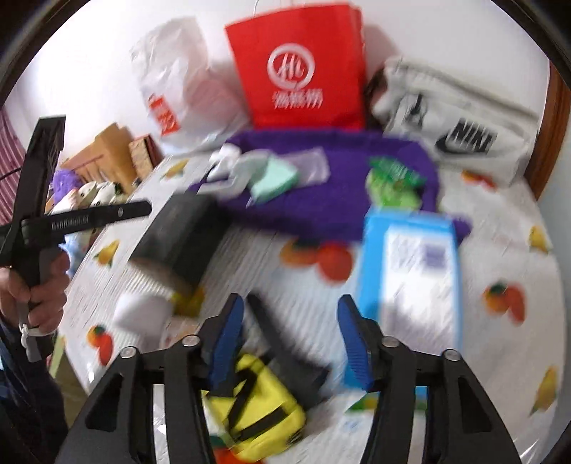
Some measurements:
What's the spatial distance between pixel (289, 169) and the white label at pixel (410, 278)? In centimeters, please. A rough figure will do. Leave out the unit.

22

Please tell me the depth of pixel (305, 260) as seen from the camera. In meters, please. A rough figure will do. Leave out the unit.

0.24

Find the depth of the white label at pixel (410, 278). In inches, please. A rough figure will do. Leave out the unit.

6

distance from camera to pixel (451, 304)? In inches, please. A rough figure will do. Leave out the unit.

5

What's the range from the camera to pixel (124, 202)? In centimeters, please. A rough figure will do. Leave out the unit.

16

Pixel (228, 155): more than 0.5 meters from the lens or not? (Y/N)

N

